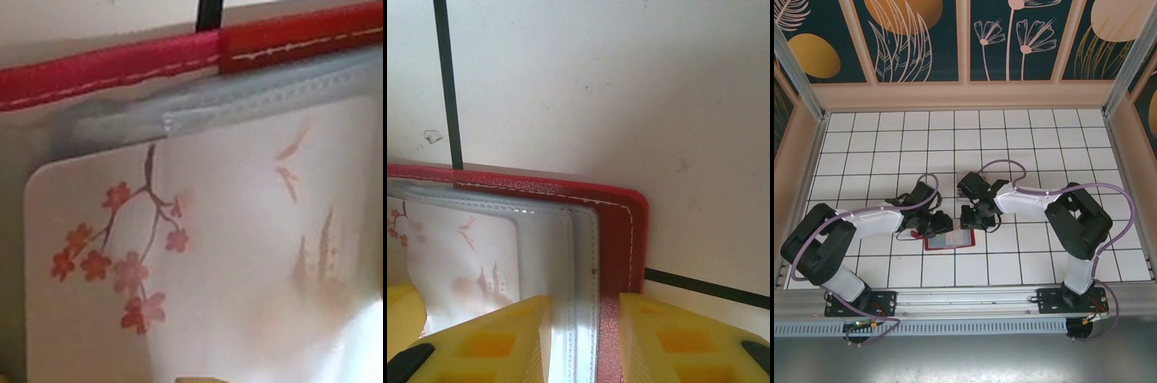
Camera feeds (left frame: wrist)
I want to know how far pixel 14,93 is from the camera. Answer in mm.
Somewhere near 78mm.
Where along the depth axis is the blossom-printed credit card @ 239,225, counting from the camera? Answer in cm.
10.0cm or so.
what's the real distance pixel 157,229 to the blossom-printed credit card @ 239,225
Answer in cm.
Around 1.3cm.
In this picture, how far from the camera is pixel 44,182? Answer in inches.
Estimated at 3.1in.
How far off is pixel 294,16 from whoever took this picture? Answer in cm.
Maybe 10.1cm.
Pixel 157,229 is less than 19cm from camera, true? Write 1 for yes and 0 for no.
1
